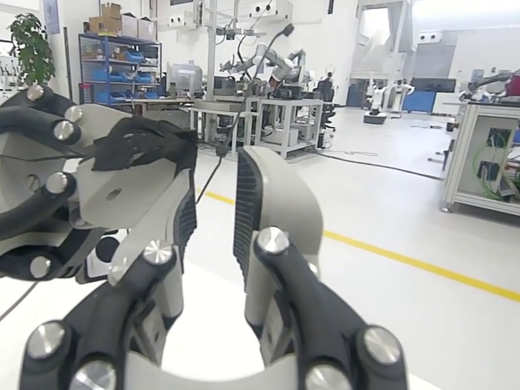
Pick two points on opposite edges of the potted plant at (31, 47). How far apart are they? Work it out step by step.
Physical size: about 47.2 cm
Opposite edges: (15, 52), (48, 44)
Apparent size = sqrt((48 - 15)^2 + (52 - 44)^2) = 34 px
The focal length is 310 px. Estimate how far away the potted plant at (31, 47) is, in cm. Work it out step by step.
Distance = focal length * physical size / apparent size = 310 * 47.2 / 34 = 430.4 cm
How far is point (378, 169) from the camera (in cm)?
391.2
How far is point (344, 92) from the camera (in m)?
6.169
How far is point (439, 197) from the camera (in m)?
2.987
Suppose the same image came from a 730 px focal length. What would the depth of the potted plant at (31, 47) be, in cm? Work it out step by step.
Distance = focal length * physical size / apparent size = 730 * 47.2 / 34 = 1013.4 cm
